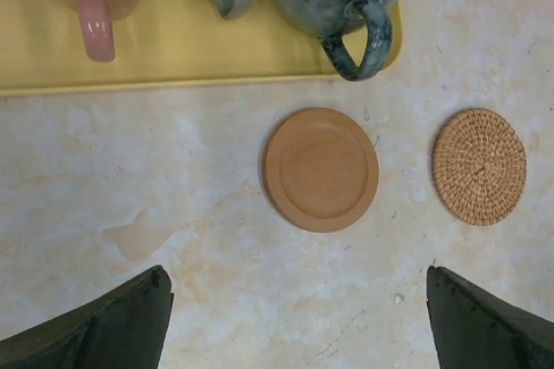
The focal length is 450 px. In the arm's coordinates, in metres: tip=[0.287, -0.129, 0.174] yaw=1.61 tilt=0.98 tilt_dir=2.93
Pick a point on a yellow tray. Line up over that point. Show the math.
Yellow tray: at (3, 34)
Going straight down, the gripper lands at: (221, 264)
Offset right in the image ≈ -0.130 m
Offset up in the image ≈ 0.135 m
Image right, in the arm's axes = (cos(yaw), sin(yaw)) = (cos(1.61), sin(1.61)) = (-0.039, 0.999)
Image up, in the arm's axes = (-sin(yaw), cos(yaw)) = (-0.999, -0.039)
Move = offset right × image right + offset up × image up = -0.130 × (-0.039, 0.999) + 0.135 × (-0.999, -0.039) = (-0.130, -0.135) m
New position = tip + move = (0.287, -0.129) + (-0.130, -0.135) = (0.157, -0.264) m
Distance to move = √((-0.130)² + (-0.135)²) = 0.187 m
Lined up to begin with (within 0.02 m)? 0.187 ≥ 0.02, so no
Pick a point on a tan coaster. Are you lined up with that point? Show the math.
Tan coaster: at (478, 156)
Going straight down, the gripper lands at: (221, 264)
Offset right in the image ≈ 0.215 m
Offset up in the image ≈ 0.088 m
Image right, in the arm's axes = (cos(yaw), sin(yaw)) = (cos(1.61), sin(1.61)) = (-0.039, 0.999)
Image up, in the arm's axes = (-sin(yaw), cos(yaw)) = (-0.999, -0.039)
Move = offset right × image right + offset up × image up = 0.215 × (-0.039, 0.999) + 0.088 × (-0.999, -0.039) = (-0.096, 0.211) m
New position = tip + move = (0.287, -0.129) + (-0.096, 0.211) = (0.191, 0.082) m
Distance to move = √((-0.096)² + 0.211²) = 0.232 m
Lined up (within 0.02 m)? 0.232 ≥ 0.02, so no
